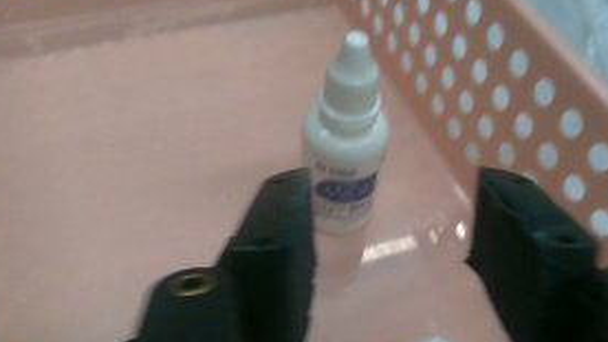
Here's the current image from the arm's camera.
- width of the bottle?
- It measures about 2.9cm.
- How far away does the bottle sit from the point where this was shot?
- Roughly 15.8cm from the viewpoint.
